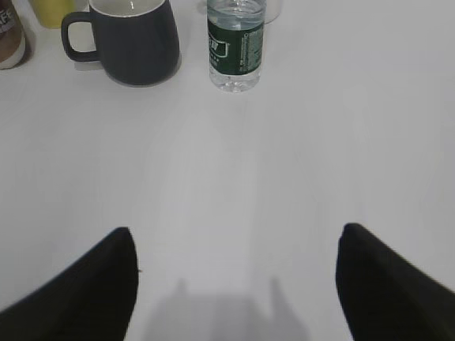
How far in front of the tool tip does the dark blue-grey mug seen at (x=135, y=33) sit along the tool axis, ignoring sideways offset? about 0.295 m
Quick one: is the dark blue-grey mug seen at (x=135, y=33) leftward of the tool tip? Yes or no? yes
